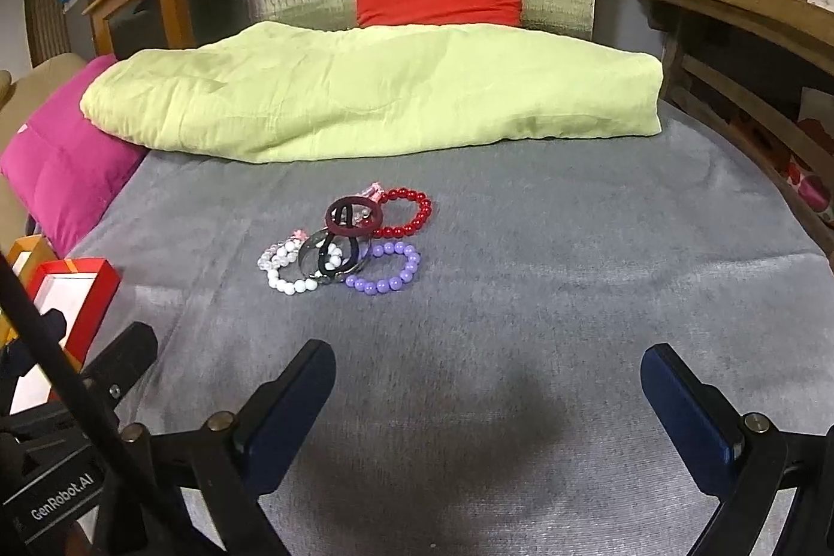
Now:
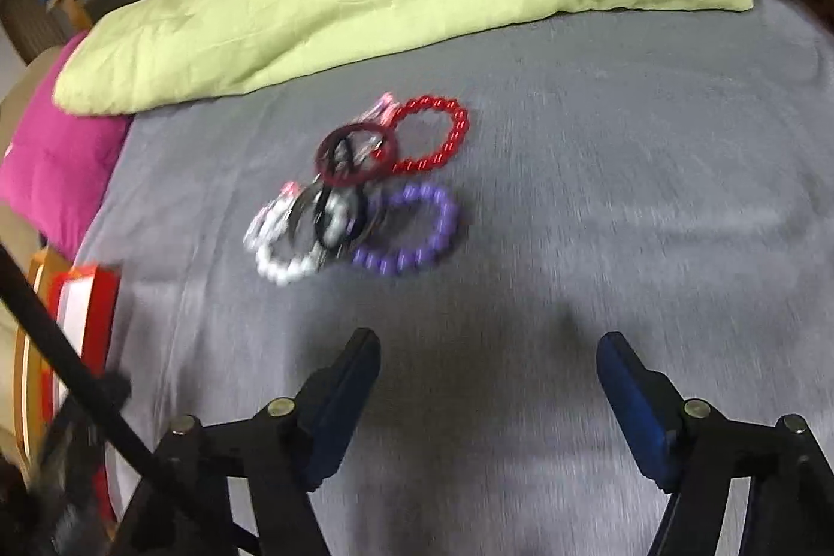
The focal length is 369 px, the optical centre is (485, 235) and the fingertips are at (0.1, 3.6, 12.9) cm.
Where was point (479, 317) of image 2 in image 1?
[428, 324]
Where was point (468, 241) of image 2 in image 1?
[424, 278]
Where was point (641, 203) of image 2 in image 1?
[542, 265]
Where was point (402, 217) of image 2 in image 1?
[381, 260]
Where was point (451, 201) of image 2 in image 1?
[416, 254]
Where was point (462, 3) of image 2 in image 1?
[434, 126]
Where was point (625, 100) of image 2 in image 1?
[541, 202]
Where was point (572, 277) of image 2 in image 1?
[491, 304]
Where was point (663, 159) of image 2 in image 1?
[564, 238]
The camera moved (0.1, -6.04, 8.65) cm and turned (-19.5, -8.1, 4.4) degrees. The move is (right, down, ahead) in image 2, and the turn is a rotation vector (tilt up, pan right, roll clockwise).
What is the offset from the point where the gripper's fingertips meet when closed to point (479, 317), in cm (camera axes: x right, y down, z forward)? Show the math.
Match in image 1: (428, 324)
Lens distortion: small
Without the rotation = (428, 324) rotated by (19.5, 8.1, -4.4) degrees = (484, 198)
Disparity in y = 198 - 317 = -119 px
Pixels from centre = 198 - 235 = -37 px
Depth = (focal length · move down - pixels from centre · move ahead) / disparity = (369 · (-6.04) - (-37) · 8.65) / (-119) = (-2228.76 - (-320.05)) / (-119) = -1908.71 / (-119) = 16.0 cm
Right of the camera = (x - centre x) · depth / focal length = (479 - 485) · 16.0 / 369 = -0.3 cm
Down from the camera = (y - centre y) · depth / focal length = (317 - 235) · 16.0 / 369 = 3.6 cm
From the fingertips = (right, down, depth) - fingertips = (-0.3, 3.6, 16.0) - (0.1, 3.6, 12.9) = (-0.4, 0.0, 3.1) cm
Is that point where the fingertips would close? no
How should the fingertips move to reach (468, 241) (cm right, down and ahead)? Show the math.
Match in image 1: (424, 278)
Lens distortion: small
Without the rotation = (424, 278) rotated by (19.5, 8.1, -4.4) degrees = (475, 154)
Disparity in y = 154 - 241 = -87 px
Pixels from centre = 154 - 235 = -81 px
Depth = (focal length · move down - pixels from centre · move ahead) / disparity = (369 · (-6.04) - (-81) · 8.65) / (-87) = (-2228.76 - (-700.65)) / (-87) = -1528.11 / (-87) = 17.6 cm
Right of the camera = (x - centre x) · depth / focal length = (468 - 485) · 17.6 / 369 = -0.8 cm
Down from the camera = (y - centre y) · depth / focal length = (241 - 235) · 17.6 / 369 = 0.3 cm
From the fingertips = (right, down, depth) - fingertips = (-0.8, 0.3, 17.6) - (0.1, 3.6, 12.9) = (-0.9, -3.3, 4.7) cm
Is that point where the fingertips would close? no
